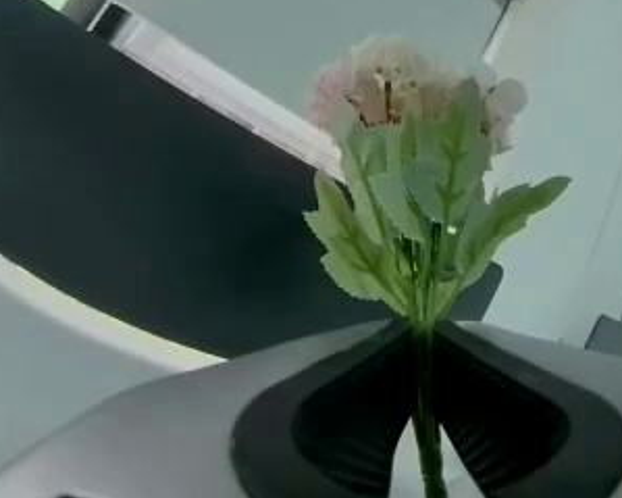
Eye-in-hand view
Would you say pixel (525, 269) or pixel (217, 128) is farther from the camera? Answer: pixel (525, 269)
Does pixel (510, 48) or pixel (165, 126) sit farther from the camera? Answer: pixel (510, 48)
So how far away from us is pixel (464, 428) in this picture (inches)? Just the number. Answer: 3.5
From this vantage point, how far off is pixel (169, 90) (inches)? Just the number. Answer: 10.7
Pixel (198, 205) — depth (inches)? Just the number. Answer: 12.3
